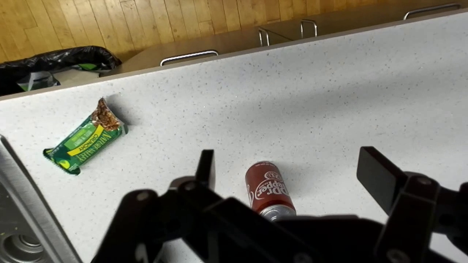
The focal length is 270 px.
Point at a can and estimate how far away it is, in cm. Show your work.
Pixel: (268, 186)
Edge pixels: (249, 200), (285, 185)
Size in pixels = sqrt((285 - 249)**2 + (200 - 185)**2) = 39 px
True size ~ 5.4 cm
Depth = focal length * true size / size in pixels = 270 * 5.4 / 39 = 37.4 cm
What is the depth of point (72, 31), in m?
1.10
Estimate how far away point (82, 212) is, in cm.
43.4
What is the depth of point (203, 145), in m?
0.40
